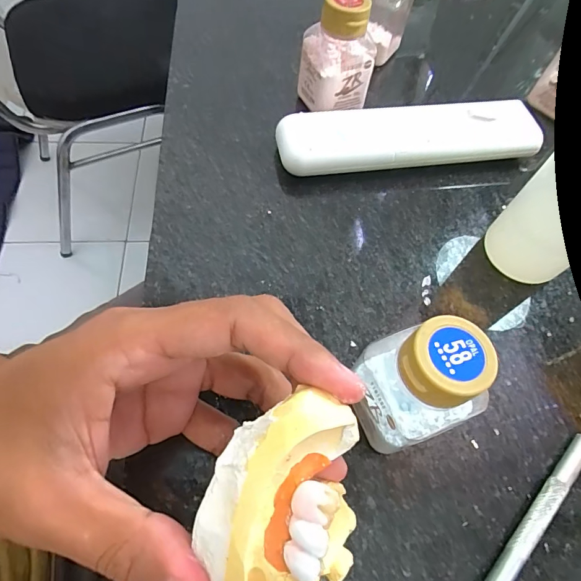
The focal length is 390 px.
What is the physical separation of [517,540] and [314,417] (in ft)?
0.41

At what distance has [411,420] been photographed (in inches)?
6.45

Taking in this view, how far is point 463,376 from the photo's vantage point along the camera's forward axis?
131 millimetres

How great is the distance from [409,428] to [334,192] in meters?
0.16

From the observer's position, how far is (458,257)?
0.24 metres

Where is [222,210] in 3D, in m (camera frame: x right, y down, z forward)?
(-0.042, -0.050, 0.246)

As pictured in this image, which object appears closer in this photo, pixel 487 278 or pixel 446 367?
pixel 446 367

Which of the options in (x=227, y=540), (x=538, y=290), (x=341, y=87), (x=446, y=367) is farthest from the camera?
(x=341, y=87)

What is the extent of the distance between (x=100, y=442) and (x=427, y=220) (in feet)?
0.71

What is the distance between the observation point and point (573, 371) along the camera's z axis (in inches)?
8.35

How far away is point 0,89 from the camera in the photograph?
33.57 inches

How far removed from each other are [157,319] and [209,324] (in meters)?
0.02

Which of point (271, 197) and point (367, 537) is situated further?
point (271, 197)

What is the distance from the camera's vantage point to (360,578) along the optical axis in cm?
16.0

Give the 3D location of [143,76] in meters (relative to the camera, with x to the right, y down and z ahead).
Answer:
(-0.421, -0.612, 1.127)

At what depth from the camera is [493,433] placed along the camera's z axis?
0.630 ft

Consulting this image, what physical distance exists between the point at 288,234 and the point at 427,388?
0.14m

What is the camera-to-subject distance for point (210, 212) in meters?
0.24

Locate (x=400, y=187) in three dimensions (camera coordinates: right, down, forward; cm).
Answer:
(7.5, -7.0, 26.7)

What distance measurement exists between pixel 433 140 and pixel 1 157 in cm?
140.7

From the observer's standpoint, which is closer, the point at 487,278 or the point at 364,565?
the point at 364,565

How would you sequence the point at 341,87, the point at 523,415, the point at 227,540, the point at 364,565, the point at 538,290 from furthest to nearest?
the point at 341,87 > the point at 538,290 > the point at 523,415 > the point at 364,565 > the point at 227,540

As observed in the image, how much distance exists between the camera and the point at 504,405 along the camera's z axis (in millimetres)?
200
